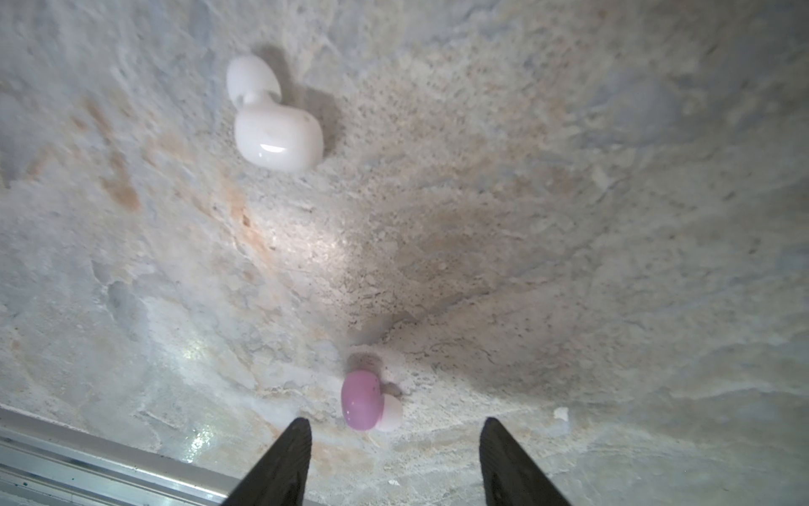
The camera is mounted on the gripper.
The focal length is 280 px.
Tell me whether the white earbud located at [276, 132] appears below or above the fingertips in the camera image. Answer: above
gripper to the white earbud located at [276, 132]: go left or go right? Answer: left
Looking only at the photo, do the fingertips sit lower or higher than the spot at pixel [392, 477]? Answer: higher
